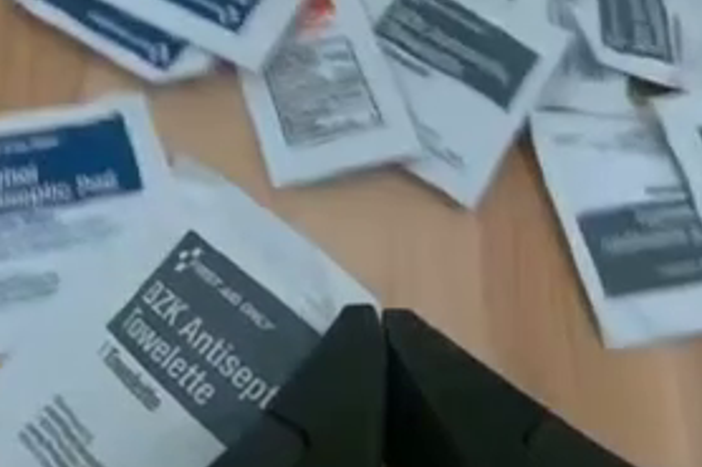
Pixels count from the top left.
Query: Please tell me the depth of the white antiseptic towelette packet near (657, 283) as seen from the camera. A rough figure will do.
Result: Maybe 18cm.
Query: From end to end, how long is the white antiseptic towelette packet near (657, 283)? A rough figure will do.
Result: Estimated 5cm.
